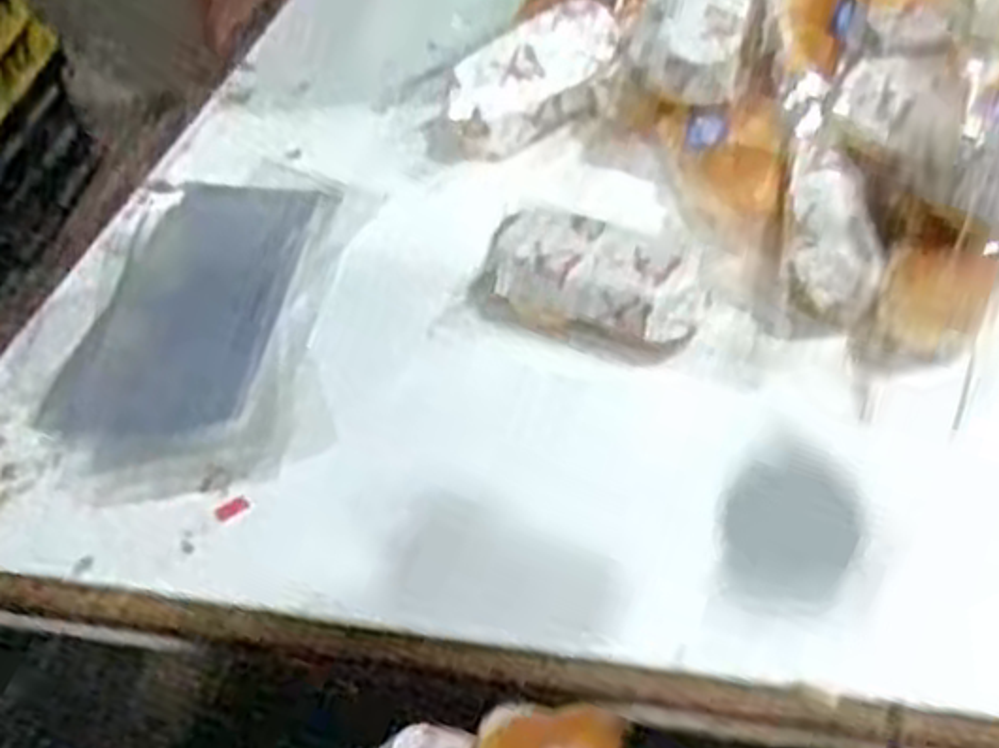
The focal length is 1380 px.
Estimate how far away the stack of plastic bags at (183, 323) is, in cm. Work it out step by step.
Endpoints: (283, 188), (128, 498)
Actual span: about 22.9 cm
Span in the image = sqrt((283 - 128)^2 + (498 - 188)^2) = 347 px
Depth = focal length * actual span / span in the image = 1380 * 22.9 / 347 = 91.1 cm
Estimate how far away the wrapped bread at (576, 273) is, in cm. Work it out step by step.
Endpoints: (486, 253), (707, 305)
Actual span: about 14.0 cm
Span in the image = sqrt((707 - 486)^2 + (305 - 253)^2) = 227 px
Depth = focal length * actual span / span in the image = 1380 * 14.0 / 227 = 85.1 cm
